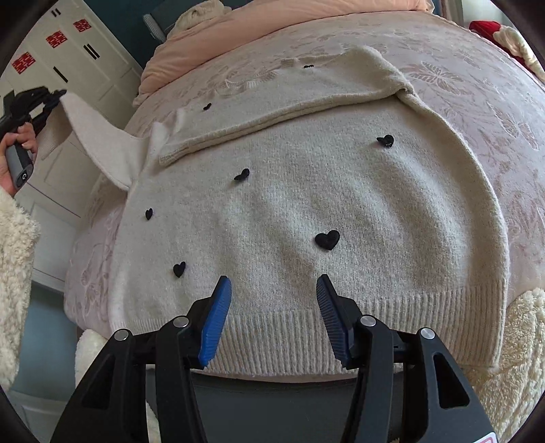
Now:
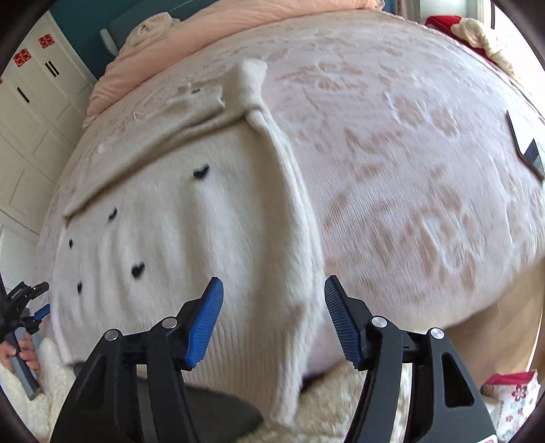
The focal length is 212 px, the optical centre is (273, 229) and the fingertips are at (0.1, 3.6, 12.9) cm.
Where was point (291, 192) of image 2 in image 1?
[481, 170]
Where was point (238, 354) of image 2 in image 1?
[461, 315]
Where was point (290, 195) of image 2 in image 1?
[482, 173]
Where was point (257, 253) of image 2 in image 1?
[466, 220]
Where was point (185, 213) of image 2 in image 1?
[383, 177]
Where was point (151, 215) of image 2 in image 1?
[325, 176]
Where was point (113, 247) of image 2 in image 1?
[256, 213]
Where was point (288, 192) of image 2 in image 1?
[479, 170]
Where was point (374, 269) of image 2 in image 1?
[523, 238]
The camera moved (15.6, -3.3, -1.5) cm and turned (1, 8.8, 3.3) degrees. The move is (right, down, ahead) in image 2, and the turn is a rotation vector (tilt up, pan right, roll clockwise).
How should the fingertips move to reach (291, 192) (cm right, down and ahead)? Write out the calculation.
Match in image 1: (481, 170)
Lens distortion: too large to triangulate
Depth by eye ≈ 17.4 cm
Right of the camera = (x - centre x) · depth / focal length = (291 - 273) · 17.4 / 212 = 1.5 cm
Down from the camera = (y - centre y) · depth / focal length = (192 - 229) · 17.4 / 212 = -3.0 cm
From the fingertips = (right, down, depth) - fingertips = (1.5, -3.0, 17.4) - (0.1, 3.6, 12.9) = (1.4, -6.6, 4.5) cm
Would closing now pinch that exact spot? no
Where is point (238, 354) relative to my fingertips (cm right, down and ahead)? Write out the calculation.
Match in image 1: (461, 315)
Lens distortion: too large to triangulate
Depth by eye ≈ 13.4 cm
Right of the camera ≈ -2.5 cm
Down from the camera ≈ 9.1 cm
From the fingertips = (right, down, depth) - fingertips = (-2.5, 9.1, 13.4) - (0.1, 3.6, 12.9) = (-2.6, 5.5, 0.5) cm
Would closing now pinch that exact spot? no
